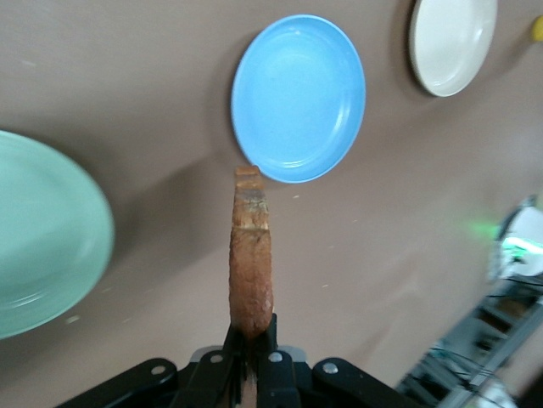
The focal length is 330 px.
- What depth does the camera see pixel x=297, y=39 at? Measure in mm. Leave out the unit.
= 391
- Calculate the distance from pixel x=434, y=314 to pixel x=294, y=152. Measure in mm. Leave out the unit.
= 641
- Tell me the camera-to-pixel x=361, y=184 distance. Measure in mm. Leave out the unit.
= 540
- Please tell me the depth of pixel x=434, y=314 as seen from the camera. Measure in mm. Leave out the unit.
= 827
